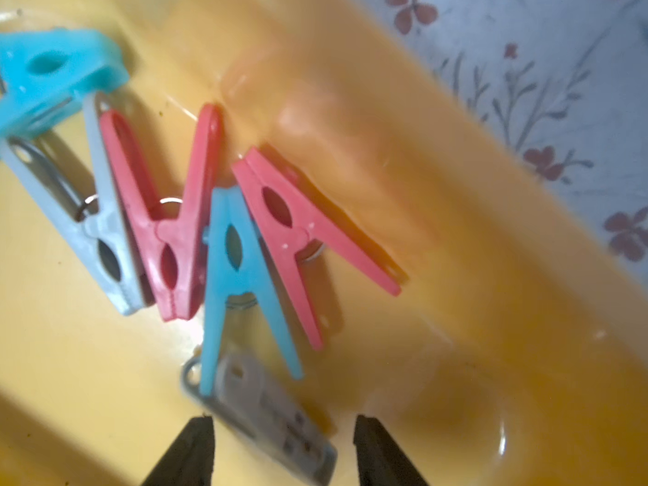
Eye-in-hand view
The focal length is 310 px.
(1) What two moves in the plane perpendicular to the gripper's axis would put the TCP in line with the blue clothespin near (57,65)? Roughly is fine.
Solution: 2 in to the left, 4 in up
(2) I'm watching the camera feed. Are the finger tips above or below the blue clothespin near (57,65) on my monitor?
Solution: below
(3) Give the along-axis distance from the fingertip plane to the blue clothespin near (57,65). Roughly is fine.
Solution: 1 in
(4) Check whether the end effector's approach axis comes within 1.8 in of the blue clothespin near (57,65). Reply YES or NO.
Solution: NO
